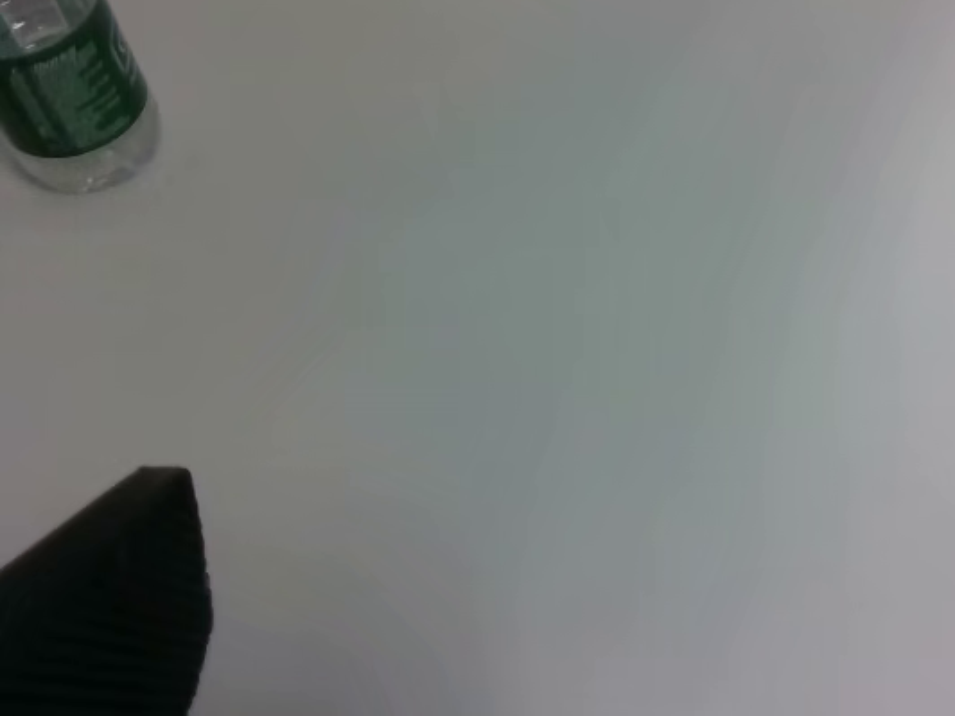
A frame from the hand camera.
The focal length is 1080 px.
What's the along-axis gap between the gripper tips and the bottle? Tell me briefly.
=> Along the gripper's pointing direction, the bottle lies ahead of the fingertips by 10.0 inches.
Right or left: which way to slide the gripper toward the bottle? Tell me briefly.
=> Relative to my fingers, the bottle is on my left.
